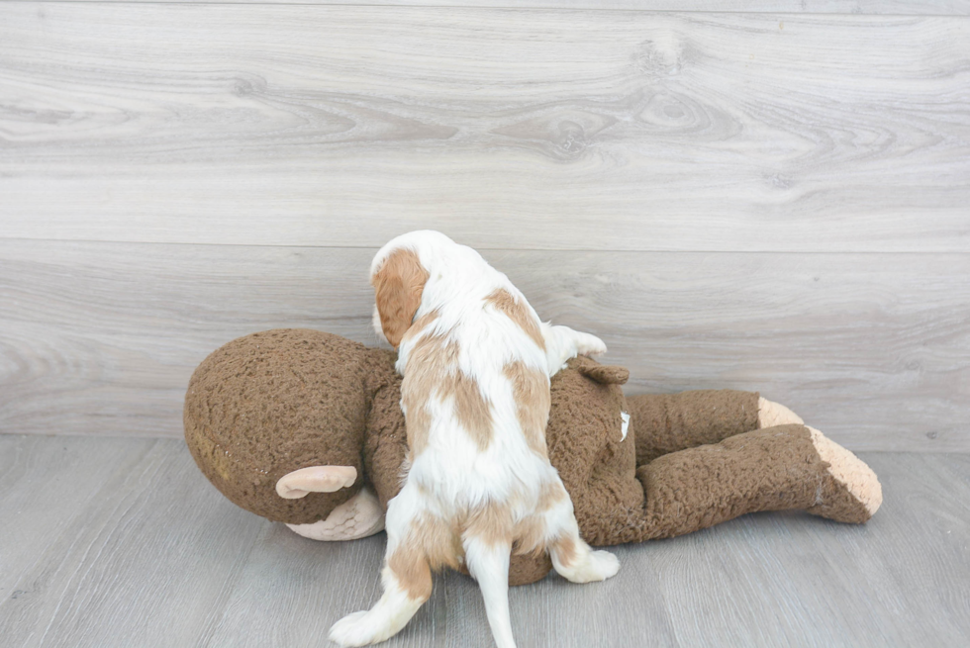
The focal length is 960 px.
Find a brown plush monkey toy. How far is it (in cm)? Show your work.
Position in the image: (600, 447)
Opposite edges: (184, 417), (877, 482)
Apparent span = √((877 - 184)² + (482 - 417)²) = 696 px
Physical span ≈ 60.0 cm
Distance = focal length · physical span / apparent span = 960 · 60.0 / 696 = 82.8 cm
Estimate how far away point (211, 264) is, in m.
0.957
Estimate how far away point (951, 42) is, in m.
0.887
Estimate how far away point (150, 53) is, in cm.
90.3
